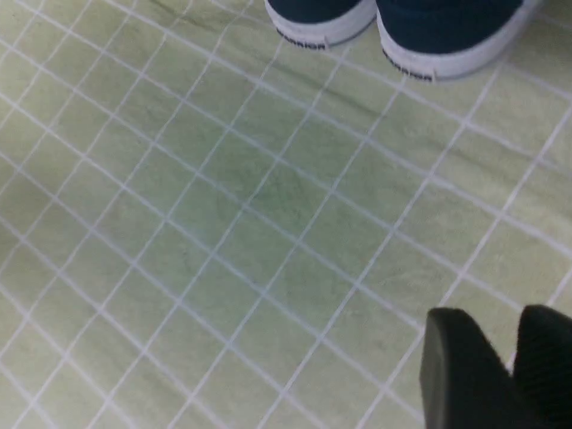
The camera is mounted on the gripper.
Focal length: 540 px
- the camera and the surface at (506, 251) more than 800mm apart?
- Nope
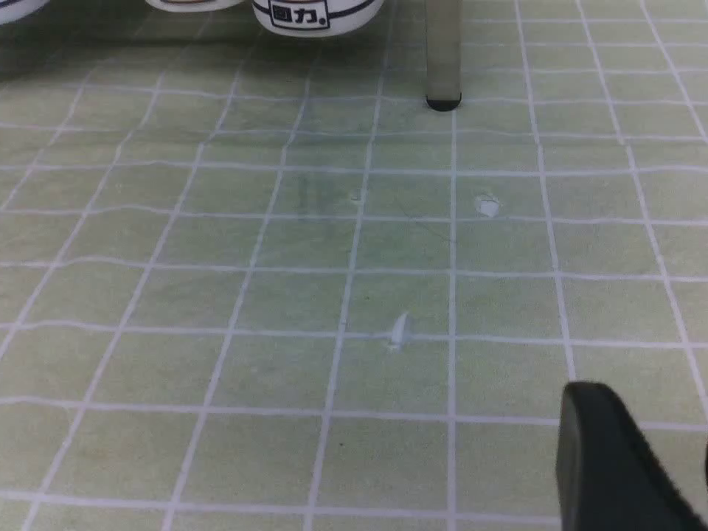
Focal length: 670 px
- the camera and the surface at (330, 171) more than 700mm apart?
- Nope
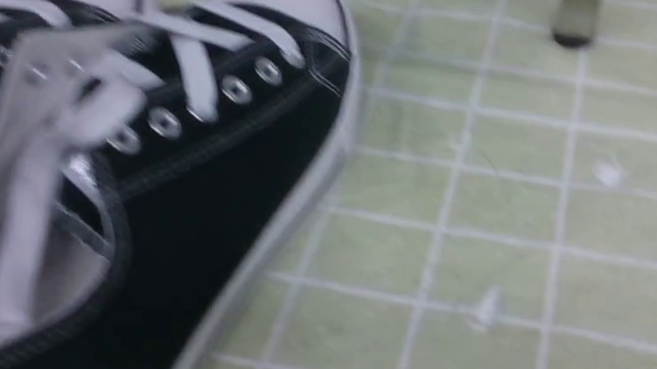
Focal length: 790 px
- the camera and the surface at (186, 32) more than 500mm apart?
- Nope
